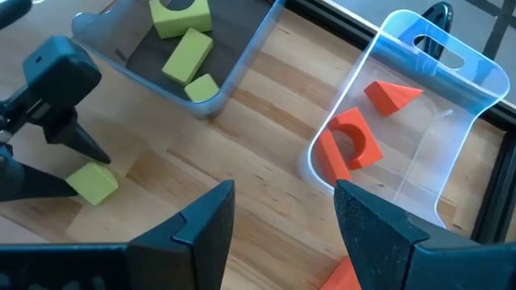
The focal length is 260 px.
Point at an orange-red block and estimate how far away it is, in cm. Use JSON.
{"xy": [391, 96], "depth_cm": 28.8}
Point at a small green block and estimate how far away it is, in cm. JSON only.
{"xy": [92, 180], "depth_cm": 25.4}
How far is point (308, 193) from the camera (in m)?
0.291
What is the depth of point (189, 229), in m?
0.065
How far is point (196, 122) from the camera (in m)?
0.290
